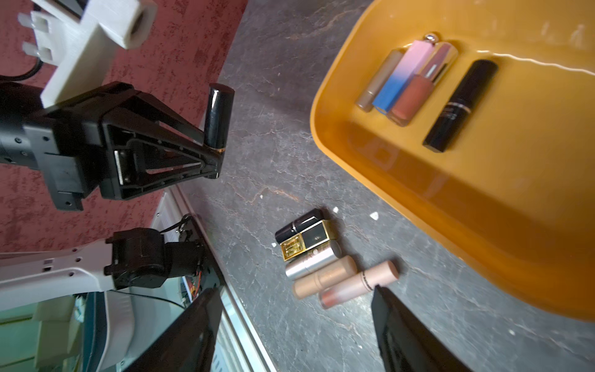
> Based on this wrist cam shot, is the black end tube located at (218, 118) left of where the TCP is now?
Yes
> Up-down offset from the TCP line to the black end tube located at (218, 118), per the wrist camera? Answer in a sentence.
Offset is 5.5 cm up.
> remaining end effector advance to the black end tube located at (218, 118)? Tell me briefly.
11.2 cm ahead.
